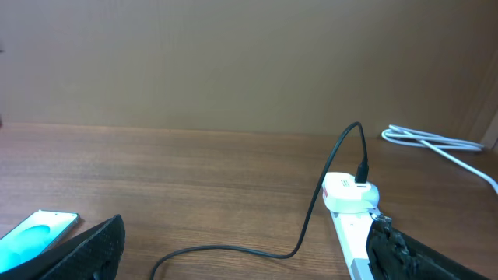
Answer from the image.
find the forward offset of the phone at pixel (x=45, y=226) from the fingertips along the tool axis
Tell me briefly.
0.176 metres.
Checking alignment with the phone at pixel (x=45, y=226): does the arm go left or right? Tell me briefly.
My answer: left.
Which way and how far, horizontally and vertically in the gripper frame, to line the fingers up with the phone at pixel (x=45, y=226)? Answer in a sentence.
You'd move 0.264 metres left and 0.169 metres down.
